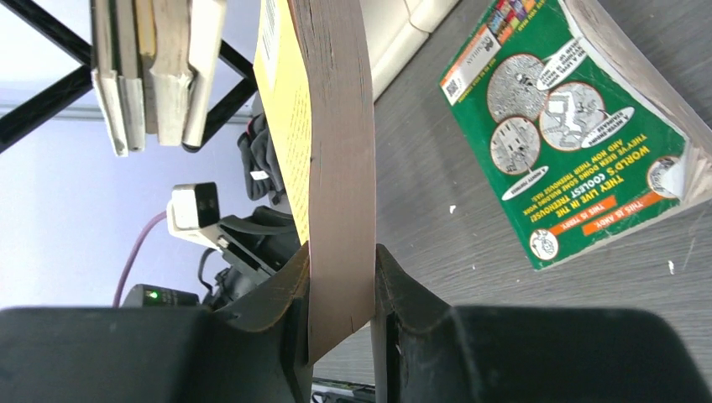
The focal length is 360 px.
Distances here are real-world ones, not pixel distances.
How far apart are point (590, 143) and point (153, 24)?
1.239 feet

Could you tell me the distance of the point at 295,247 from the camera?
31.1cm

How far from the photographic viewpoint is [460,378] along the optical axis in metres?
0.04

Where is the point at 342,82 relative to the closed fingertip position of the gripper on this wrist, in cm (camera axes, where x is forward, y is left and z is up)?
(-3.2, 0.0, 5.8)

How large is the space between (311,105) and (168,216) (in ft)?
0.85

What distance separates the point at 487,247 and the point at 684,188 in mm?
168

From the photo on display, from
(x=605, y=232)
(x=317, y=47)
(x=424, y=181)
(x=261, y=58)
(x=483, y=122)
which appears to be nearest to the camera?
(x=317, y=47)

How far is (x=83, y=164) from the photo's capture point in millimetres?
816

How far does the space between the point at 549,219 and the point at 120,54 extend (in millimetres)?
376

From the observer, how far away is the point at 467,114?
318 millimetres

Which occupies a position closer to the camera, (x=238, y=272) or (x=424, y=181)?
(x=238, y=272)

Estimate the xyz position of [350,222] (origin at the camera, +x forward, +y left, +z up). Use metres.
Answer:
(0.115, 0.000, -0.005)

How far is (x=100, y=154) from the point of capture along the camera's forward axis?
84.0 cm

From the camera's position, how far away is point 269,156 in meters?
0.77

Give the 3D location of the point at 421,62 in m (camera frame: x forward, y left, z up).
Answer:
(0.396, -0.077, 0.157)

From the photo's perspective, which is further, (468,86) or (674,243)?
(468,86)

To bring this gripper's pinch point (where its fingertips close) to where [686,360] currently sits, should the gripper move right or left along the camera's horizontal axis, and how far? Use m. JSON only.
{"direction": "right", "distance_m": 0.032}

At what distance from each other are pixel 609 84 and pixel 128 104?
0.39 metres

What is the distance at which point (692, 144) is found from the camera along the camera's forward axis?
7.19 inches

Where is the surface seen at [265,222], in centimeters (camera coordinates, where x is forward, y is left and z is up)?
(37.0, 8.8, -1.6)

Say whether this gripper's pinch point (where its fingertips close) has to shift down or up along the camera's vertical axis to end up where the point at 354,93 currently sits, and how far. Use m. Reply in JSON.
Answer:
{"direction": "up", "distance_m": 0.055}

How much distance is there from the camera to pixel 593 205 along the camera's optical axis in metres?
0.23

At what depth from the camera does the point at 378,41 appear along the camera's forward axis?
1.379 feet

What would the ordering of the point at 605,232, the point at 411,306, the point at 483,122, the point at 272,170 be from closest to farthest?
1. the point at 411,306
2. the point at 605,232
3. the point at 483,122
4. the point at 272,170

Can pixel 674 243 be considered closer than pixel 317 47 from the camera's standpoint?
No

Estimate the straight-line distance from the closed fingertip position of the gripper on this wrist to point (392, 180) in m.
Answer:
0.32

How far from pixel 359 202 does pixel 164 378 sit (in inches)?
3.44
